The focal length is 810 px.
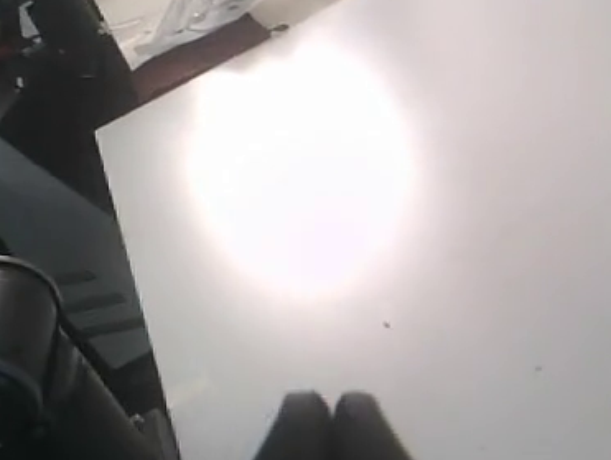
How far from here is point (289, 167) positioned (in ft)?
2.372

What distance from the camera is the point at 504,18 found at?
2.614 ft

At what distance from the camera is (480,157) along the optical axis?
62.6 cm

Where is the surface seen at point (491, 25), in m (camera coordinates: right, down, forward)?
(0.182, -0.199, 0.797)

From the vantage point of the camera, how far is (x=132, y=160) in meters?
0.859

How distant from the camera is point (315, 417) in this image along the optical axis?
10.7cm

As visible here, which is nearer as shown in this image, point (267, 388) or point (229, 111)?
point (267, 388)

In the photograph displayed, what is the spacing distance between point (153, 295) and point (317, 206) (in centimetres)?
14.9

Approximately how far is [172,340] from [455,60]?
1.243 ft

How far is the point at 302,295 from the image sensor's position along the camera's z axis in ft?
1.893

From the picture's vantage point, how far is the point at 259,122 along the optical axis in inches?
32.11

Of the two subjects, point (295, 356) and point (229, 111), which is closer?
point (295, 356)

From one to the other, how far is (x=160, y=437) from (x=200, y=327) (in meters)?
0.097

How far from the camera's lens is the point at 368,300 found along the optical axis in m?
0.546

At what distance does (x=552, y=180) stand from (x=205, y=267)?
275 millimetres

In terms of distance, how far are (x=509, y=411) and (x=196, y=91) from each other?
616 mm

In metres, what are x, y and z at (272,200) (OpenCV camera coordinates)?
(-0.028, -0.025, 0.693)

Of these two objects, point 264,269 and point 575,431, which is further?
point 264,269

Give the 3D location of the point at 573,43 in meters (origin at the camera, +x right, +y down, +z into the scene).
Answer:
(0.235, -0.163, 0.713)

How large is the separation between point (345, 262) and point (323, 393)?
0.390 ft

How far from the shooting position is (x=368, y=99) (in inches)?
30.32

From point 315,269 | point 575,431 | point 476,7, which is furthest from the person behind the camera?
point 476,7

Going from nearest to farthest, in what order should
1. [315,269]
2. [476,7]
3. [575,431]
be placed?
[575,431] → [315,269] → [476,7]
